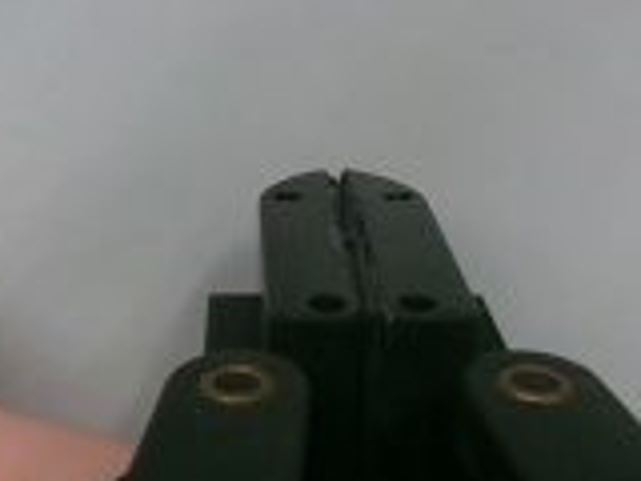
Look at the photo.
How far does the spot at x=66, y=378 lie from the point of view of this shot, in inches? Depth: 4.4 in.
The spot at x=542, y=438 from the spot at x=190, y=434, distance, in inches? Estimated: 1.1 in.
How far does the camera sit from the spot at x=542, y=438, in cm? It's 7.0 cm away.
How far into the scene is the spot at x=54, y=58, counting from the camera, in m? Depth: 0.129 m.
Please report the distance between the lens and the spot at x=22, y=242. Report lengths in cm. It's 11.8 cm away.
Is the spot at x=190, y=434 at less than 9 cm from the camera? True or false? true
